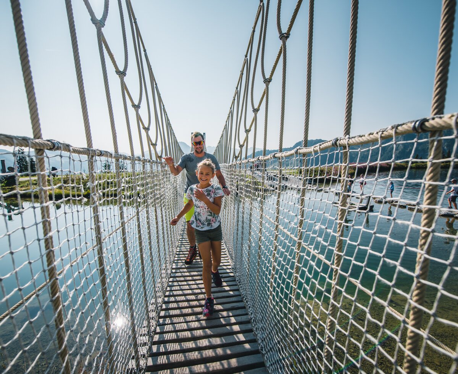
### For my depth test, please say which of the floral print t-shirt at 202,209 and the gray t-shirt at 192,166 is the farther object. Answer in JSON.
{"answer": "gray t-shirt"}

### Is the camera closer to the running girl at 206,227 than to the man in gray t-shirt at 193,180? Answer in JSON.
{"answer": true}

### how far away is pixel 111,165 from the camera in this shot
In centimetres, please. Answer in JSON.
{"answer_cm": 187}

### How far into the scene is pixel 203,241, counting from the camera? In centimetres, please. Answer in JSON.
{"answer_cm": 257}

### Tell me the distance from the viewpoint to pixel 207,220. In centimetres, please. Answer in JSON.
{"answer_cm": 257}

